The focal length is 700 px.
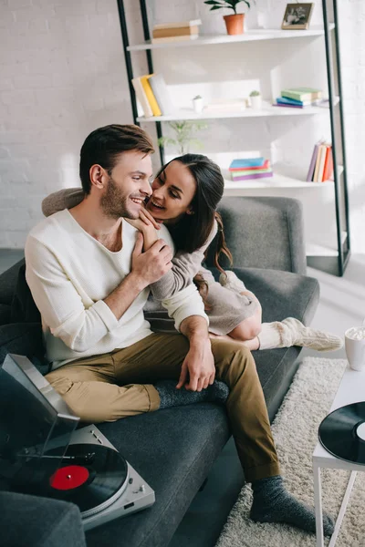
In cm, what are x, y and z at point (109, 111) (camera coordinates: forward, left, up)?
(416, 43, 97)

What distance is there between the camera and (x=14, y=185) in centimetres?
458

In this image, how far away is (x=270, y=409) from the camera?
2.54 metres

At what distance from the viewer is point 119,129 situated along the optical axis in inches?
80.0

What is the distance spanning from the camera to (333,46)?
11.9 ft

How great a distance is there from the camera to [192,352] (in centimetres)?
201

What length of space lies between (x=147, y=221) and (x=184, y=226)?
0.21m

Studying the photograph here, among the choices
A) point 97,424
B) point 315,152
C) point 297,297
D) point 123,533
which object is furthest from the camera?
point 315,152

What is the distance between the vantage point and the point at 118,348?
213 cm

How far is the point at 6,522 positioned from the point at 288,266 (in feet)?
6.10

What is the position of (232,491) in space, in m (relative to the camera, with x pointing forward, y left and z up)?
(2.14, -0.15, -0.67)

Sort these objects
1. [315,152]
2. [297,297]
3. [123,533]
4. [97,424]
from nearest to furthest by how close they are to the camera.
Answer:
[123,533] → [97,424] → [297,297] → [315,152]

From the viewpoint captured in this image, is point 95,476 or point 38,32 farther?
point 38,32

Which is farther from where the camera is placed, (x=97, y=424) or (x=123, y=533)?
(x=97, y=424)

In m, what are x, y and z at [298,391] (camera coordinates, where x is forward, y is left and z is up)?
(2.60, -0.43, -0.44)

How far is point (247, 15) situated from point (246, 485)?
2565mm

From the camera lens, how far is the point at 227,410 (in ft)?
6.55

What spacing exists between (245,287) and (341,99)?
5.05ft

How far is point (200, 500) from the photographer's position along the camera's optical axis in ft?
6.95

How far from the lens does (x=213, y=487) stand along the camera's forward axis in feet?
7.12

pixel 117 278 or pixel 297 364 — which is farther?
pixel 297 364

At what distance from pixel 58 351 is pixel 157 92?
212 cm

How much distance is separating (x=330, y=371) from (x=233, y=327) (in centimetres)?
60
